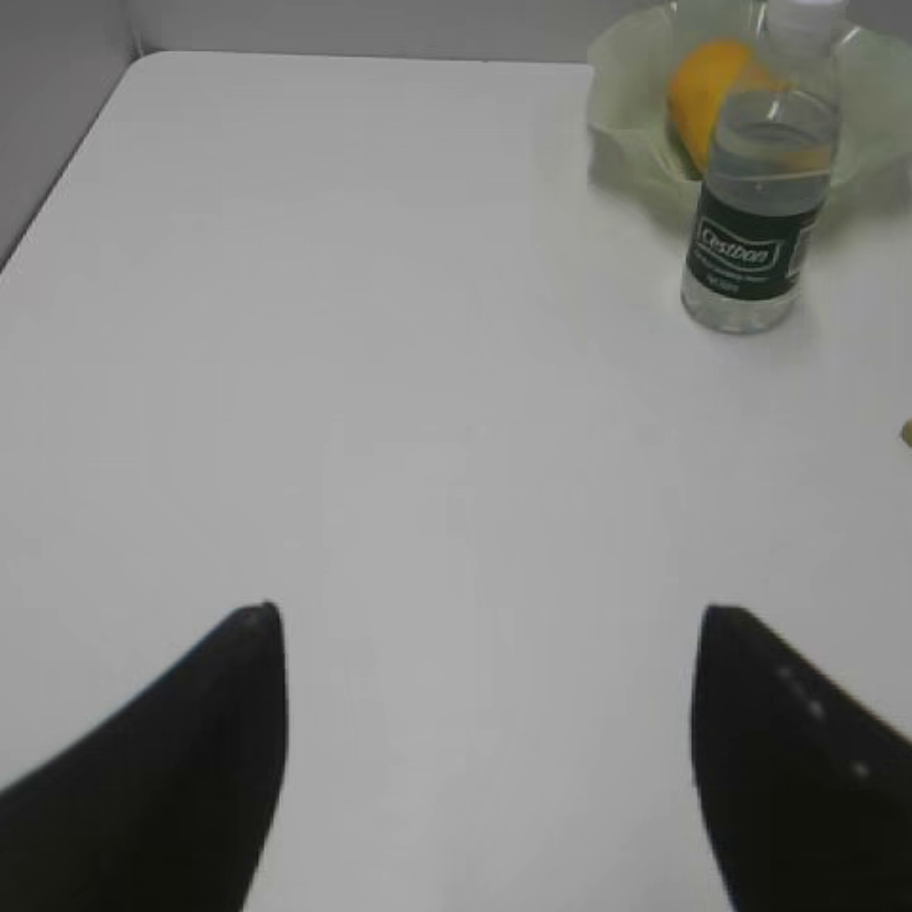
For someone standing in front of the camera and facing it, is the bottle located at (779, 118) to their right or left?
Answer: Left.
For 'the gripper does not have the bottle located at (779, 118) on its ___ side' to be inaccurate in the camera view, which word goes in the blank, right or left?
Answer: Right.
